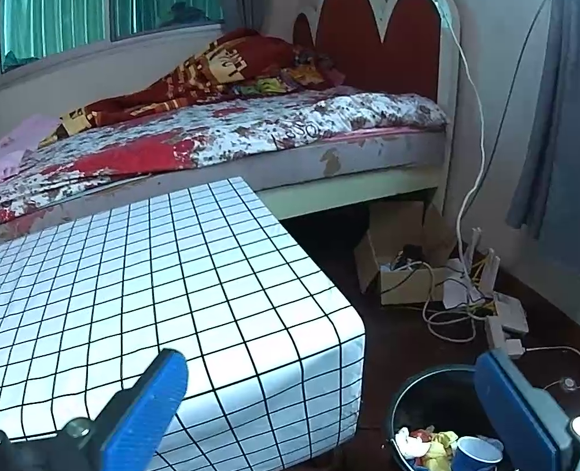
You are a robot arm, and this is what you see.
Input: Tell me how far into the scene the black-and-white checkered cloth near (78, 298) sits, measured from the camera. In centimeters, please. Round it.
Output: Around 44cm
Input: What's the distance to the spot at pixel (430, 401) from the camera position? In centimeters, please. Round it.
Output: Around 54cm
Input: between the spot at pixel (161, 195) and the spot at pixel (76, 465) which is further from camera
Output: The spot at pixel (161, 195)
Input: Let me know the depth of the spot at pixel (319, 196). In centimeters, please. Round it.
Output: Around 99cm
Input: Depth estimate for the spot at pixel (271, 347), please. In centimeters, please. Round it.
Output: Around 34cm
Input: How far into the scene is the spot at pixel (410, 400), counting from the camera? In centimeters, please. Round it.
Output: Around 51cm
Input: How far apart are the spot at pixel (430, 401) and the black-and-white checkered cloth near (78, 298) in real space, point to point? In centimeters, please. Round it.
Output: Around 60cm
